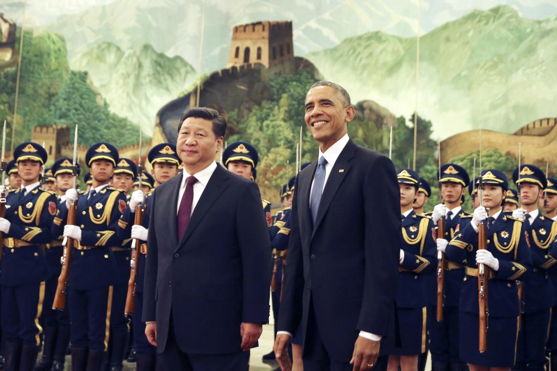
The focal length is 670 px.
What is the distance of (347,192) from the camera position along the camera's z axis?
2.82 meters

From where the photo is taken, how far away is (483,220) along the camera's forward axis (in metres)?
5.18

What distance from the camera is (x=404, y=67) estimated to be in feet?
45.0

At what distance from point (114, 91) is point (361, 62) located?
5.85m

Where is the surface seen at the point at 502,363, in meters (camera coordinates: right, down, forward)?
(1.69, 1.35, 5.11)

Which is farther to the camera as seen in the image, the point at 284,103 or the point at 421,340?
the point at 284,103

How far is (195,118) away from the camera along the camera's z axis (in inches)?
134

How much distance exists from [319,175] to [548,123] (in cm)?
1003

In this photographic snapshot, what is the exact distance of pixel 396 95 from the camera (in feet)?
44.9

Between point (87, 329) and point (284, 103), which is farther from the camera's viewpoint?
point (284, 103)

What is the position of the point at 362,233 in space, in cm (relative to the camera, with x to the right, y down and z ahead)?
(35, 20, 281)

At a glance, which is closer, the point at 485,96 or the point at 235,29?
the point at 485,96

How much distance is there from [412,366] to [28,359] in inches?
128

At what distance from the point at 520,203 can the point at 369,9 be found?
8923 millimetres

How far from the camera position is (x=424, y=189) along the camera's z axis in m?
7.26

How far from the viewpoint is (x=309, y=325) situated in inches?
112

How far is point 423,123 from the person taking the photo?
1322 cm

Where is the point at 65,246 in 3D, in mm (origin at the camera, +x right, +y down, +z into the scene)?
(-1861, 536, 5891)

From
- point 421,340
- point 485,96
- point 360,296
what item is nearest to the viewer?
point 360,296

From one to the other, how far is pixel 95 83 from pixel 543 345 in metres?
12.4

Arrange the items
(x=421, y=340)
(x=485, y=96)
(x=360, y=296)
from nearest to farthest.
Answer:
(x=360, y=296), (x=421, y=340), (x=485, y=96)

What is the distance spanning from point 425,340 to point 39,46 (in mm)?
12840

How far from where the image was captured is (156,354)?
5789 millimetres
